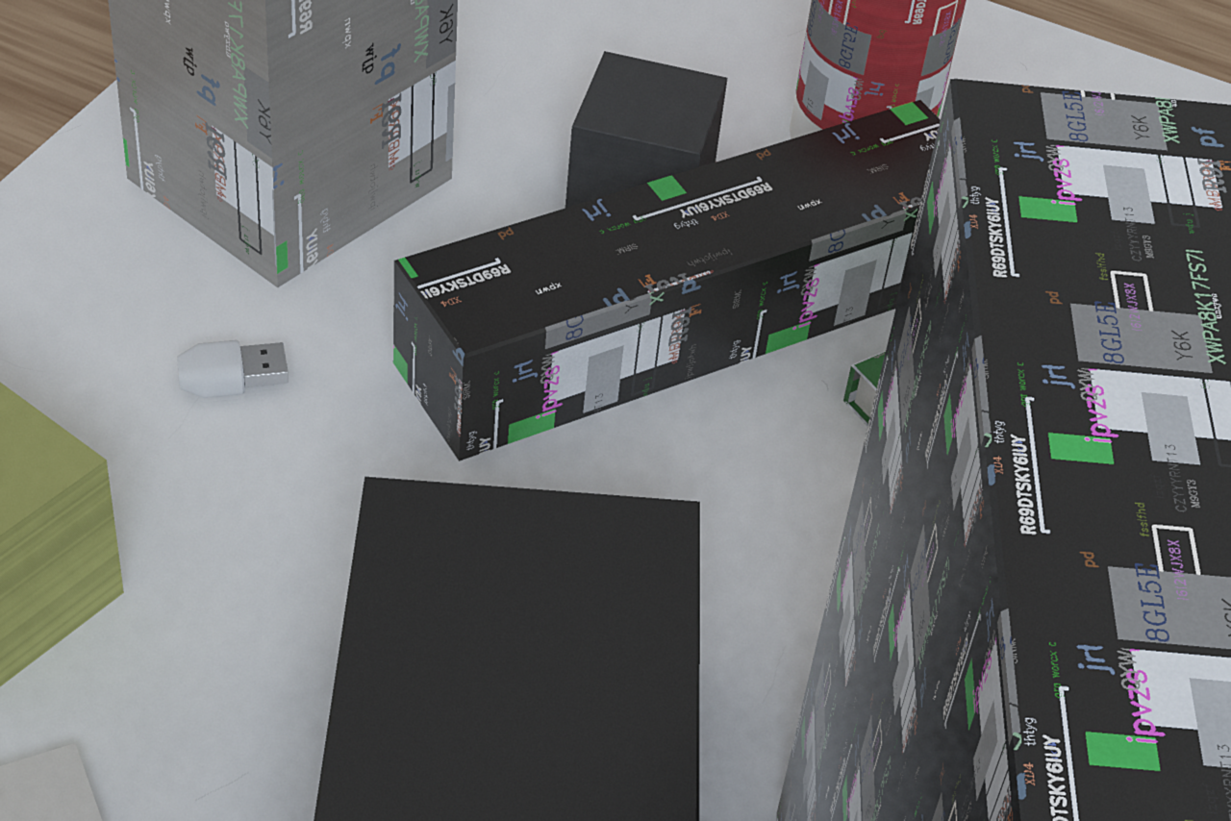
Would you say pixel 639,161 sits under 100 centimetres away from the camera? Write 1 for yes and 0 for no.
1

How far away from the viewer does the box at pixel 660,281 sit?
The depth is 58.0 centimetres.

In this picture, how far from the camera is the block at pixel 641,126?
It's 62.9 centimetres away.

